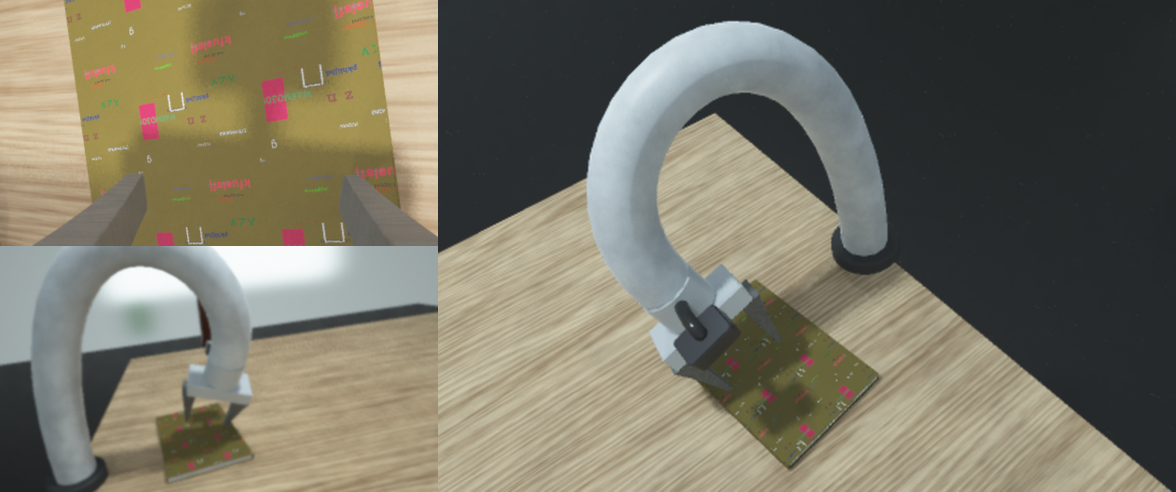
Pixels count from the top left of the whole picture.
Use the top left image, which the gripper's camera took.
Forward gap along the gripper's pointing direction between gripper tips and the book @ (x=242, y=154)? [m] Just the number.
0.023
